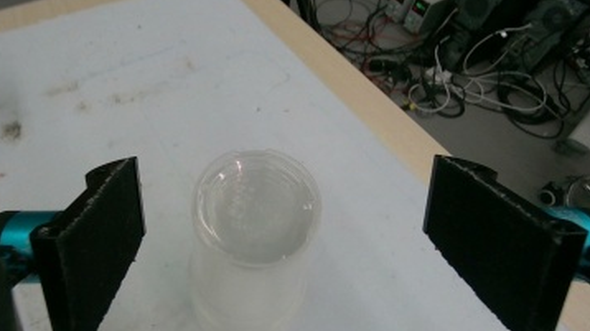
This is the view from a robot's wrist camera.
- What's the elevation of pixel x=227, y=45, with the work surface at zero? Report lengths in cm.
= 0.0
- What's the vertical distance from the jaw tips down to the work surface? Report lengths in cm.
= 20.8
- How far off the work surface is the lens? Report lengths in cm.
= 30.4
